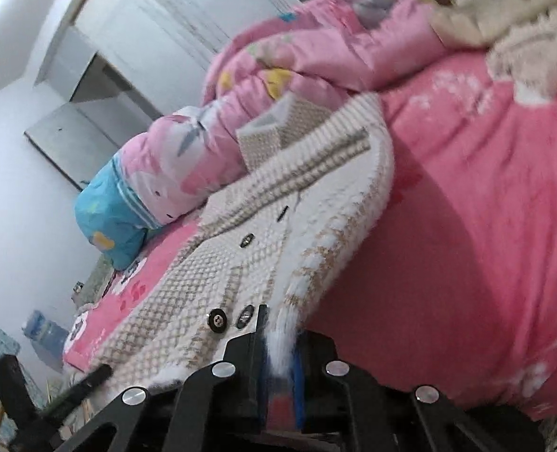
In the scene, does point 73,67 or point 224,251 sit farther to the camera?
point 73,67

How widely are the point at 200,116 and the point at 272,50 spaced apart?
267 mm

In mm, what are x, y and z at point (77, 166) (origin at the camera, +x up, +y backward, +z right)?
(637, -2434, -2042)

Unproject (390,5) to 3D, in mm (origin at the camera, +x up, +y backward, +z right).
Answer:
(671, -646, 333)

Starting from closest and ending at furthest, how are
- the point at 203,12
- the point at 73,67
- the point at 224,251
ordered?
1. the point at 224,251
2. the point at 203,12
3. the point at 73,67

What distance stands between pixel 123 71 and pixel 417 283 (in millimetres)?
3077

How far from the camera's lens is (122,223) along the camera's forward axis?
37.31 inches

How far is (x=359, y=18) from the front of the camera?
2.154ft

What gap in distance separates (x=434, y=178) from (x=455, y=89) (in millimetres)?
227

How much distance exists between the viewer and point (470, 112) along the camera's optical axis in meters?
0.316

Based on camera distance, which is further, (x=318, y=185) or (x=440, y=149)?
(x=318, y=185)

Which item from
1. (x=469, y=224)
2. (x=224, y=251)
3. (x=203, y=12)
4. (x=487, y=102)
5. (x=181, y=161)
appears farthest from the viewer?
(x=203, y=12)

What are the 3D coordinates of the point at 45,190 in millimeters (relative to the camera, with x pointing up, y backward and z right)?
(370, -2073, -2171)

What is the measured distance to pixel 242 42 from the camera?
2.408 ft

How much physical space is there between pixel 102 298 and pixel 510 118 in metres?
1.358

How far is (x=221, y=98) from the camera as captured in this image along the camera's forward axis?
732 mm

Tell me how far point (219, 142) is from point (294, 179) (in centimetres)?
32.0

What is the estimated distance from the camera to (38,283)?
5.769 feet

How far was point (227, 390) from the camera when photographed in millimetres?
75

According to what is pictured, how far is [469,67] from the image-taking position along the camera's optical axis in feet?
1.272

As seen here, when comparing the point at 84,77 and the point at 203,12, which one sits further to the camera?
the point at 84,77

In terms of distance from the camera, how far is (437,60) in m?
0.469

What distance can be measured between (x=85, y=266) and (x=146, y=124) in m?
2.075
